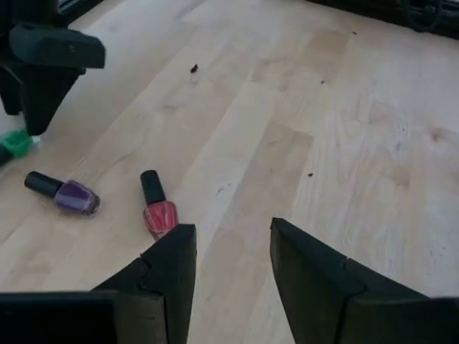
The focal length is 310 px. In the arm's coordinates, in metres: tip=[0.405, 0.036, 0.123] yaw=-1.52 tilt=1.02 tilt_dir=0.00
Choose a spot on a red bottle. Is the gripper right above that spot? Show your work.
Red bottle: at (161, 210)
Spot straight below the gripper: (204, 318)
Error right in the picture ≈ -0.034 m
Error up in the picture ≈ 0.073 m
Picture right, in the arm's axes = (cos(yaw), sin(yaw)) = (cos(-1.52), sin(-1.52)) = (0.051, -0.999)
Picture up, in the arm's axes = (-sin(yaw), cos(yaw)) = (0.999, 0.051)
Move = error right × picture right + error up × picture up = -0.034 × (0.051, -0.999) + 0.073 × (0.999, 0.051) = (0.071, 0.038) m
New position = tip + move = (0.405, 0.036) + (0.071, 0.038) = (0.476, 0.074) m
Length of the move = √(0.071² + 0.038²) = 0.081 m
Lined up (within 0.02 m)? 0.081 ≥ 0.02, so no
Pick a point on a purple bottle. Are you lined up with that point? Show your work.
Purple bottle: at (76, 200)
Spot straight below the gripper: (204, 318)
Error right in the picture ≈ -0.100 m
Error up in the picture ≈ 0.079 m
Picture right, in the arm's axes = (cos(yaw), sin(yaw)) = (cos(-1.52), sin(-1.52)) = (0.051, -0.999)
Picture up, in the arm's axes = (-sin(yaw), cos(yaw)) = (0.999, 0.051)
Move = error right × picture right + error up × picture up = -0.100 × (0.051, -0.999) + 0.079 × (0.999, 0.051) = (0.074, 0.104) m
New position = tip + move = (0.405, 0.036) + (0.074, 0.104) = (0.479, 0.140) m
Length of the move = √(0.074² + 0.104²) = 0.128 m
Lined up (within 0.02 m)? 0.128 ≥ 0.02, so no
